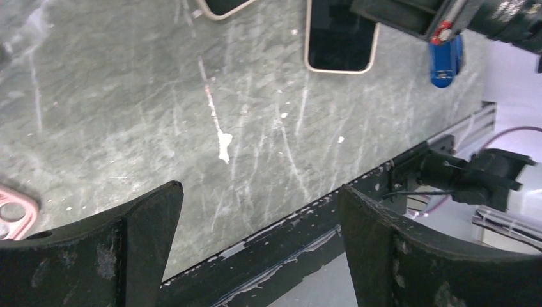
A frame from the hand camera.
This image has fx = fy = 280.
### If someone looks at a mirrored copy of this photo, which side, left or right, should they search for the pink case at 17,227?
Right.

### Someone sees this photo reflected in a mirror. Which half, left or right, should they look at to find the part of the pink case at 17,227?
Right.

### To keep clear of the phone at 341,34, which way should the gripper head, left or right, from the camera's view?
Left.

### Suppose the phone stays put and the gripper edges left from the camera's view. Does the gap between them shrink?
No.

